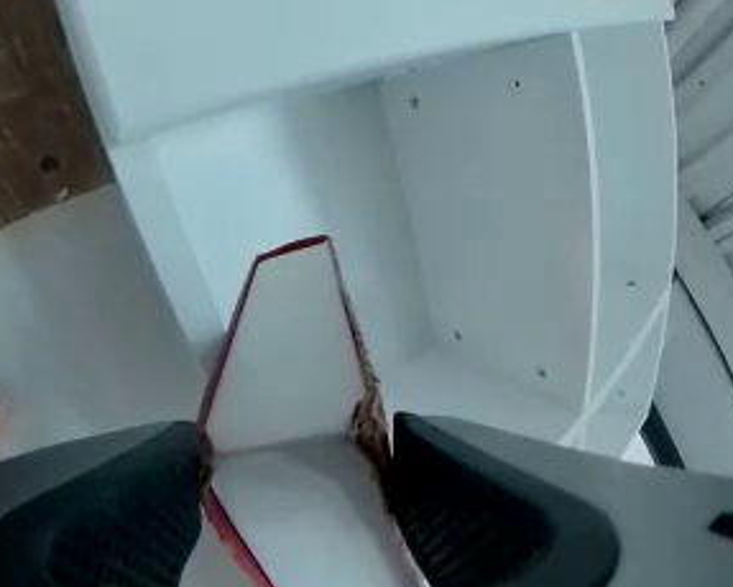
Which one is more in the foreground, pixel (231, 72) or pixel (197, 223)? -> Pixel (231, 72).
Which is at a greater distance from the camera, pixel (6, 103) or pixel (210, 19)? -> Pixel (6, 103).
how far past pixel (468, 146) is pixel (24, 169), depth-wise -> 0.159m.
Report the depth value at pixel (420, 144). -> 0.450m.
